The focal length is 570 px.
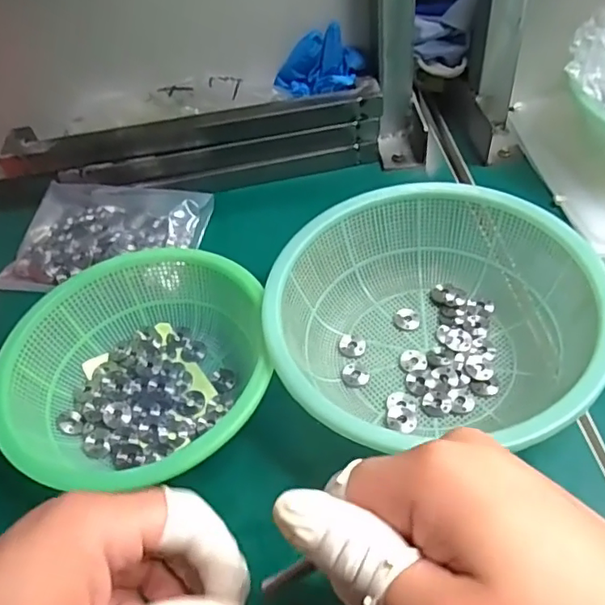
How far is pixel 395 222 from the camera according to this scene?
1.275 feet

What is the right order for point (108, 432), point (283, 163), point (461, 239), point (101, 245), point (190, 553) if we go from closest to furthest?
point (190, 553)
point (108, 432)
point (461, 239)
point (101, 245)
point (283, 163)

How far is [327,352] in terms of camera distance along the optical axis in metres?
0.370

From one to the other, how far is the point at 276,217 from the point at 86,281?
17.3 centimetres

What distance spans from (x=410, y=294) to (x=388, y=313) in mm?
21

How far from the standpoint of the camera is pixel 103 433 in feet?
1.145

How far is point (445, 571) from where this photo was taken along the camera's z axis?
0.166 metres

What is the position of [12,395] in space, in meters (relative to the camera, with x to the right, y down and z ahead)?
(-0.169, 0.054, 0.332)

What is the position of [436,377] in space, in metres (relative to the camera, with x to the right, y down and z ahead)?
(0.082, 0.046, 0.350)

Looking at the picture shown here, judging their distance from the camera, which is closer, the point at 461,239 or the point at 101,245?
the point at 461,239

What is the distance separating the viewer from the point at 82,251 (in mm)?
448

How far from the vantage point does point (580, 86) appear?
0.422 meters

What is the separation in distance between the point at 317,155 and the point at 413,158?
8.7 cm

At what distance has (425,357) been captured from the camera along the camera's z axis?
0.362 meters

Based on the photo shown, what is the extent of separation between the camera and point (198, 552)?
223mm

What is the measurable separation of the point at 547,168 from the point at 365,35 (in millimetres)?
189

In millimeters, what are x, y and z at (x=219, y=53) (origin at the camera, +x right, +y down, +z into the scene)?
(-72, -216, 494)

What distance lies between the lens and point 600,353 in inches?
11.04

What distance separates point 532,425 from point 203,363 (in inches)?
8.22

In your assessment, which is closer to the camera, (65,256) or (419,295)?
(419,295)

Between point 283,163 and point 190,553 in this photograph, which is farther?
point 283,163

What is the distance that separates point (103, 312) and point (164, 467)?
14.5 centimetres

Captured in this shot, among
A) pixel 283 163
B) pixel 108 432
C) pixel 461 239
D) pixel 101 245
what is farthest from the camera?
pixel 283 163
